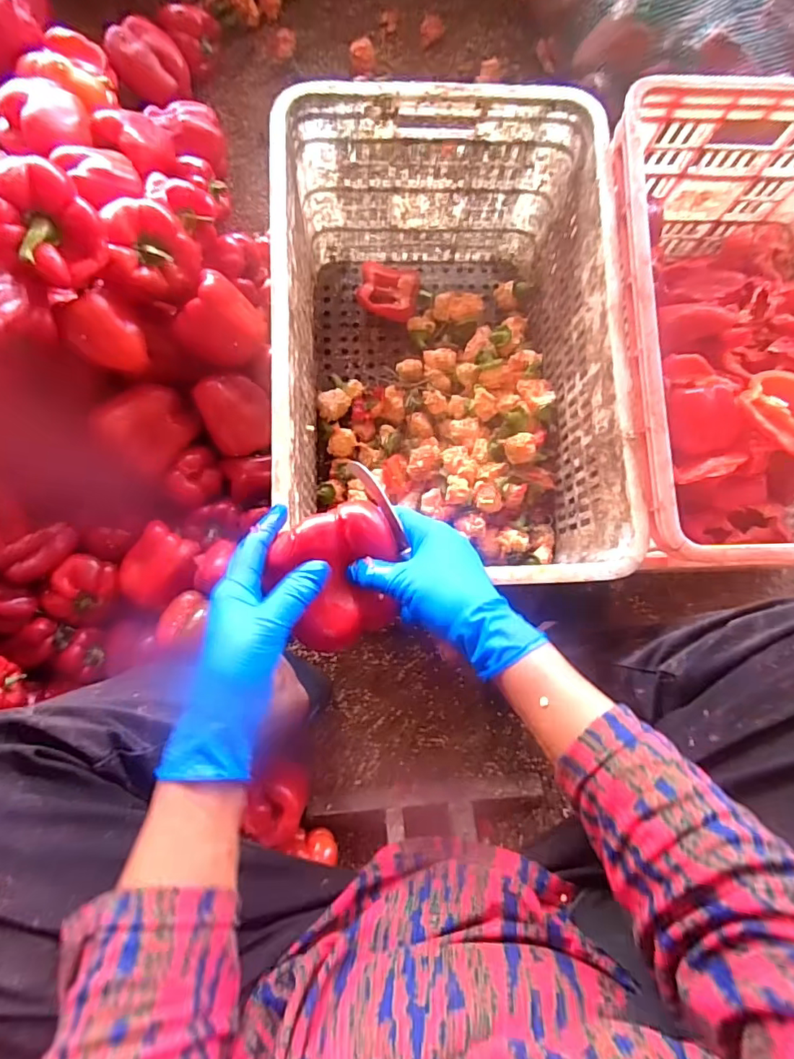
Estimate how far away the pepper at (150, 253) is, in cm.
58.2
